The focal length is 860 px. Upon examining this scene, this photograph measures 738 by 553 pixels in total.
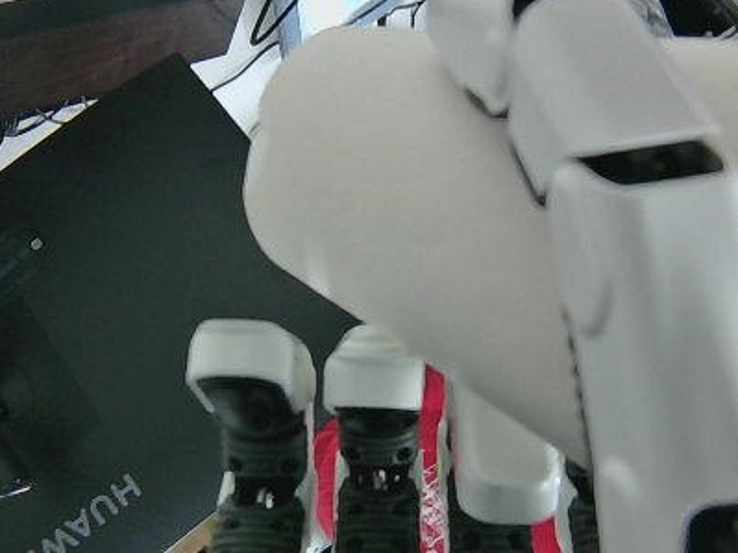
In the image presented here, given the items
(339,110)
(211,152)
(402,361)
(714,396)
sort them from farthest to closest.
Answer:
(211,152)
(402,361)
(339,110)
(714,396)

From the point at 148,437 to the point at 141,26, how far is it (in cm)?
32.4

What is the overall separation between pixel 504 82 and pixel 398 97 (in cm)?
2.3

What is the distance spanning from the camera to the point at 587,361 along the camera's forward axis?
8.9 centimetres

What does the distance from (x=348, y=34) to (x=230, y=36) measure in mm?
673

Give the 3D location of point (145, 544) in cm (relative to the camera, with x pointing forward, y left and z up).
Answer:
(58.1, 15.3, -18.4)

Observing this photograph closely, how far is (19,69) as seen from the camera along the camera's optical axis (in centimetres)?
63.6

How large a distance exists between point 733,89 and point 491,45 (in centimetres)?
3.1

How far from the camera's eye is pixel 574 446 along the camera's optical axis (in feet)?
0.380

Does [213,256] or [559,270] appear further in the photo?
[213,256]

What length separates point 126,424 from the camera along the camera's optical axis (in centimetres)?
60.1

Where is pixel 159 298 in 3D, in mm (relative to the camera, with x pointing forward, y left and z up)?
(625, 151, -16)

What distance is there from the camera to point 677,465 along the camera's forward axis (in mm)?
79

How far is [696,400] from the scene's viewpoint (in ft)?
0.257

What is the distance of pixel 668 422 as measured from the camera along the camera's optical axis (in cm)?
7.9

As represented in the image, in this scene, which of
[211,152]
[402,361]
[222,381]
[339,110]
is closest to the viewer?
[339,110]

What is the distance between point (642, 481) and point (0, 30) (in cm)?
62.9

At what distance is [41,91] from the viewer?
671mm

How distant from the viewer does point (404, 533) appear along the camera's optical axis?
0.184 metres

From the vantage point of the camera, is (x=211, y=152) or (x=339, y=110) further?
(x=211, y=152)

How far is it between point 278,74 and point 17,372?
541 millimetres

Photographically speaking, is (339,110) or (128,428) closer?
(339,110)

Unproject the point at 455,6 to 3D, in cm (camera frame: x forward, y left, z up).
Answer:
(11.5, -1.1, 3.6)
